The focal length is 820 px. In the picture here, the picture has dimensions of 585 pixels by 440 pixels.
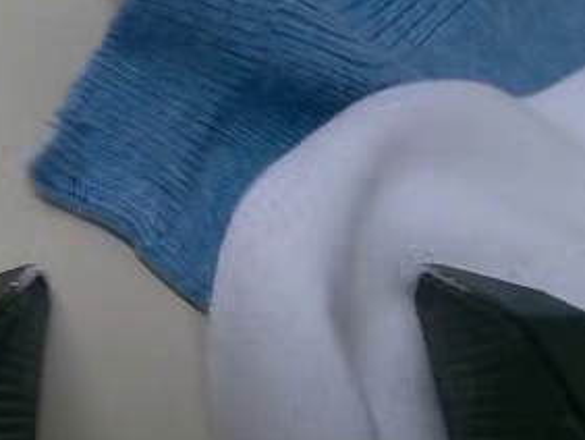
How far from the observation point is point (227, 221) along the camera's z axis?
0.352ft

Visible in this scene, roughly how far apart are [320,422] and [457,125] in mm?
55

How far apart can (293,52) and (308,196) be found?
0.023 meters

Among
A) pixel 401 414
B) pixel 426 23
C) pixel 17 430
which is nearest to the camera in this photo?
pixel 17 430

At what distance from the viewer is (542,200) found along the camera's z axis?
0.132 metres

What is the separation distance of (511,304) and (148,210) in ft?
0.150

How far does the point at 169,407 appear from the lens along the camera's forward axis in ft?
0.319

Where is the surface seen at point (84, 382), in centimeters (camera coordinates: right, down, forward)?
(-2.5, 2.0, 9.5)

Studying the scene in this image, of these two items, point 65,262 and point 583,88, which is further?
point 583,88

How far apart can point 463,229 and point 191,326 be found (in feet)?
0.137

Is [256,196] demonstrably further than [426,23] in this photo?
No

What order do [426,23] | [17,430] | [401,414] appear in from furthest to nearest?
1. [426,23]
2. [401,414]
3. [17,430]

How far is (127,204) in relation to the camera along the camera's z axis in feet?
0.347

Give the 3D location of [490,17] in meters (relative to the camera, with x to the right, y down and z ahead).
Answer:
(0.035, -0.036, 0.152)

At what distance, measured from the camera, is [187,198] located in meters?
0.108

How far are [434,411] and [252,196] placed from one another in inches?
1.41

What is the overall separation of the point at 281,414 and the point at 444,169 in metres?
0.048

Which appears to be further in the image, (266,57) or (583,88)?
(583,88)

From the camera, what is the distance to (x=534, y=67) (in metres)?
0.151

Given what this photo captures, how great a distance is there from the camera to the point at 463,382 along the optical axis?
97 millimetres

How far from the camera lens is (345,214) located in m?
0.109

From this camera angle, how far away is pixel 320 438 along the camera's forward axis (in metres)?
0.094

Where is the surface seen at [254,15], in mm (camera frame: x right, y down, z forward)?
(-6, -29, 114)
